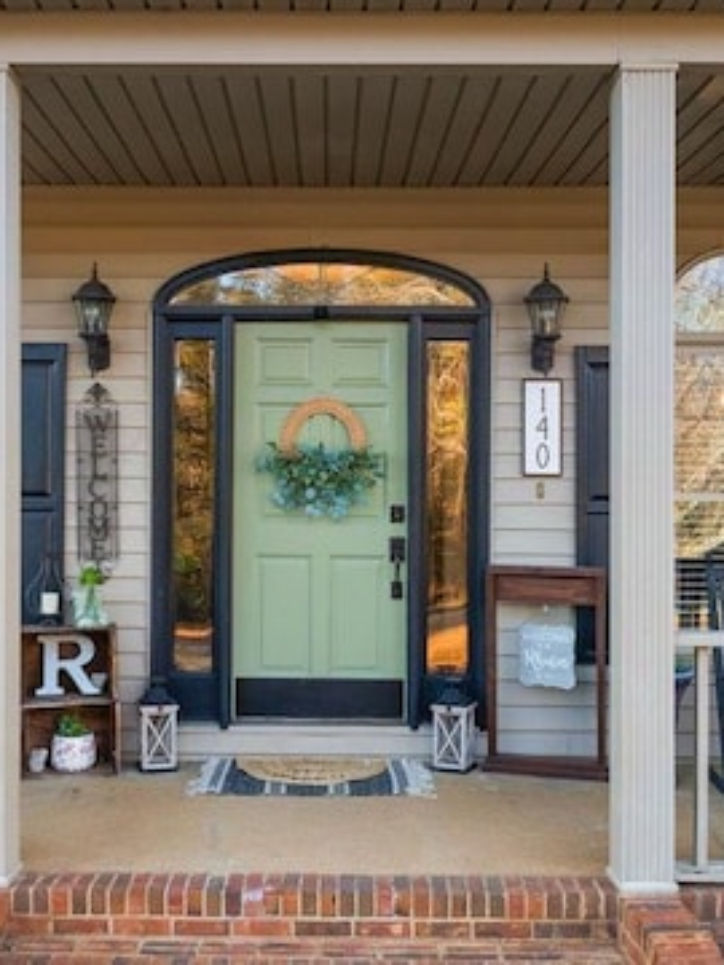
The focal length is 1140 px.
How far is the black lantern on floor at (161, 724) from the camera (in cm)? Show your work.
Opposite edges: (158, 677), (158, 772)
Physical size ≈ 39.3 cm
Size in pixels = 772 - 677 = 95 px
Distance from the camera = focal length · physical size / size in pixels = 1140 · 39.3 / 95 = 471.6 cm
